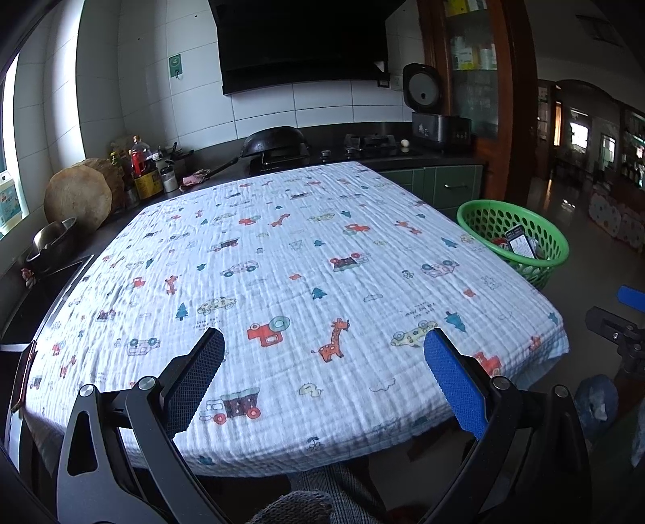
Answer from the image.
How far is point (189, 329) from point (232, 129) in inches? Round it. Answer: The distance is about 48 inches.
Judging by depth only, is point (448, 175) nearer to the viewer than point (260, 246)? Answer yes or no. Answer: No.
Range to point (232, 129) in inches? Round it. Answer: 44 inches from the camera.
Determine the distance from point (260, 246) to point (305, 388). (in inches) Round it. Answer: Estimated: 10 inches.
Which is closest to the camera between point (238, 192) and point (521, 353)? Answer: That's point (521, 353).
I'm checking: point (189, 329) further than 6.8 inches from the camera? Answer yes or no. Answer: Yes.
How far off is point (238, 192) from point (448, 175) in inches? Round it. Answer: Straight line: 35 inches.
